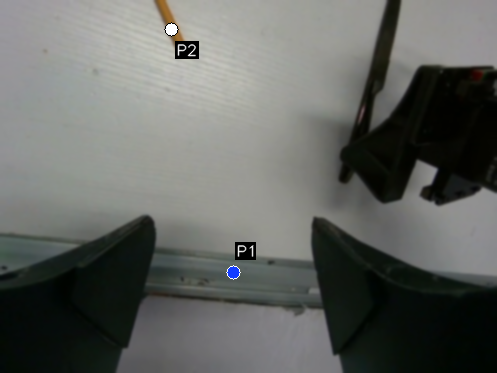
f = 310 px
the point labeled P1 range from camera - 294 mm
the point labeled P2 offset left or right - Left: 52 mm
